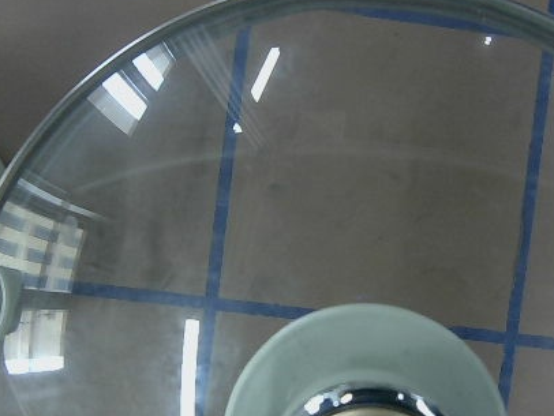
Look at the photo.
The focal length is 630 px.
The depth of the surface at x=264, y=298 is 42.5 centimetres.
In camera coordinates, the surface at x=490, y=400 has a depth of 14.6 centimetres.
The z-distance from the camera to the surface at x=30, y=355 is 21.7 centimetres.
Of the surface at x=471, y=370 and the surface at x=4, y=62, nearest the camera position is the surface at x=471, y=370.
A string stretched from the surface at x=4, y=62 to the surface at x=126, y=141 would measure 31.8 centimetres.
The range from the camera to the surface at x=418, y=19 is 19.7 centimetres.
By my estimate, the surface at x=126, y=141 is 22.0 centimetres from the camera.
